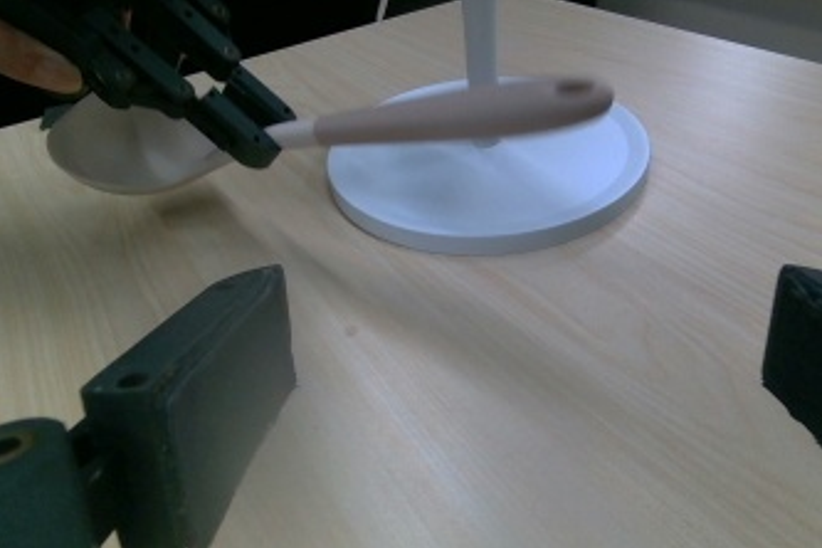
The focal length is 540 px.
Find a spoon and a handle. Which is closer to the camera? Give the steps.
Spoon: pixel (132, 151), depth ≈ 29.4 cm
Handle: pixel (546, 102), depth ≈ 21.7 cm
Comparison: 21.7 < 29.4
Answer: handle
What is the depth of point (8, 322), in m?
0.266
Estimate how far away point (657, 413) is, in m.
0.204
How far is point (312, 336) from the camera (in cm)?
24.5
